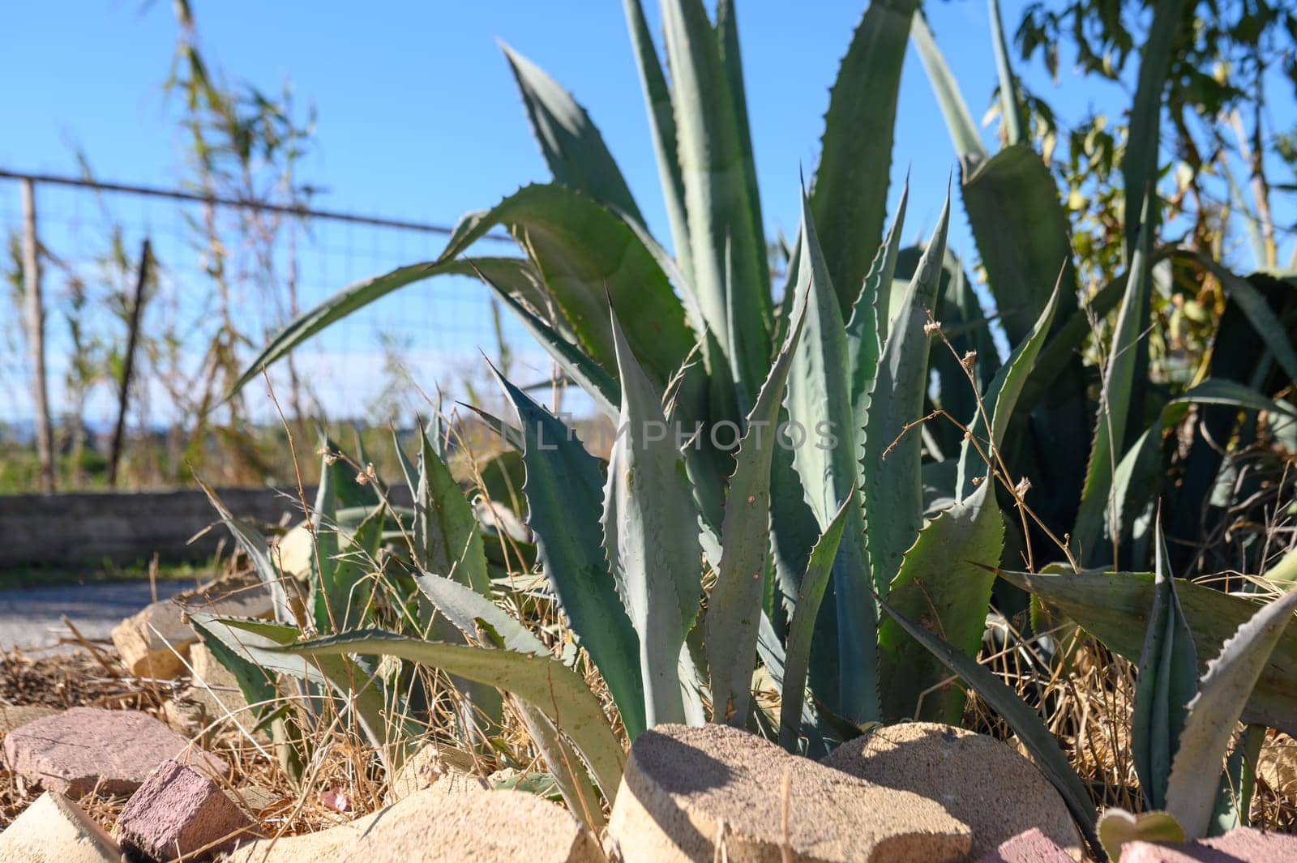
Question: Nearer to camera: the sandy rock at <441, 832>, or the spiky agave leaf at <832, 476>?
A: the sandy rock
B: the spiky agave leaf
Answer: A

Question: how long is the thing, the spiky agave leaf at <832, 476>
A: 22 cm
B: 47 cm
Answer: B

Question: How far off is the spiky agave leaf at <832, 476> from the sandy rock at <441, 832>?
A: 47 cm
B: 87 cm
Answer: A

